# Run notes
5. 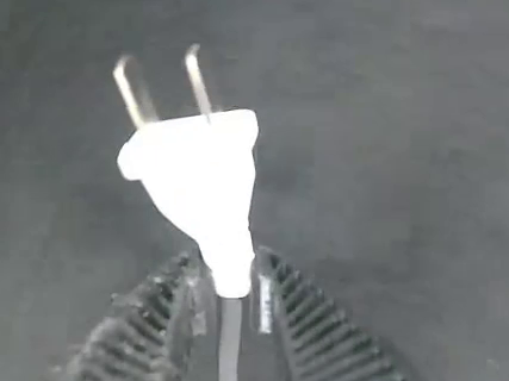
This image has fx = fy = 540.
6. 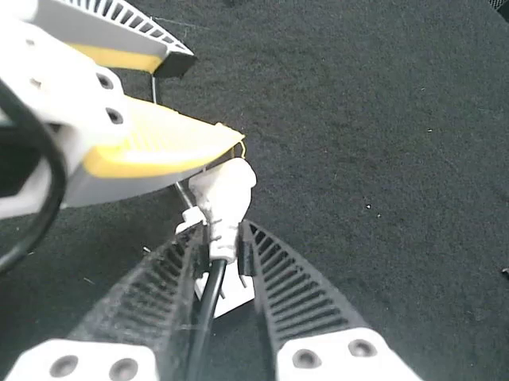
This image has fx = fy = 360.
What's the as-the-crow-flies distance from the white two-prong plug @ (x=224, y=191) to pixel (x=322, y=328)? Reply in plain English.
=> The direct distance between the white two-prong plug @ (x=224, y=191) and pixel (x=322, y=328) works out to 59 millimeters.
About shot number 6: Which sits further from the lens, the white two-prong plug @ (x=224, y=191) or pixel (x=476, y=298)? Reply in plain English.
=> For pixel (x=476, y=298) versus the white two-prong plug @ (x=224, y=191), the deeper object is pixel (x=476, y=298).
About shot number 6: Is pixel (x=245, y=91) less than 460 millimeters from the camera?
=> Yes.
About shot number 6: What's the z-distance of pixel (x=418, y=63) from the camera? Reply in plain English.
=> Pixel (x=418, y=63) has a depth from the camera of 286 millimeters.
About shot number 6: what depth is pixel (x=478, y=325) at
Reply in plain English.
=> Pixel (x=478, y=325) has a depth from the camera of 222 millimeters.
